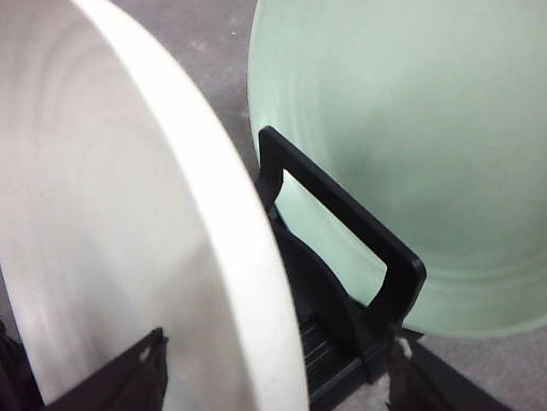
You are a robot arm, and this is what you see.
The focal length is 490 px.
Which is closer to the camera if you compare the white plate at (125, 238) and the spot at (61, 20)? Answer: the spot at (61, 20)
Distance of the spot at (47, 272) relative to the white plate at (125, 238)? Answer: 7.8 centimetres
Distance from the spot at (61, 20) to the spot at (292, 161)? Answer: 11.8 centimetres
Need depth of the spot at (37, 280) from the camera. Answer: 23.5 centimetres
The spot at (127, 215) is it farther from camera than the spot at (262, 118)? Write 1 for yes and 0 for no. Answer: 0
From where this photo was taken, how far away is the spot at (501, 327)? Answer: 19.7 centimetres
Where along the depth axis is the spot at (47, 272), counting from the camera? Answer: 23.4 centimetres
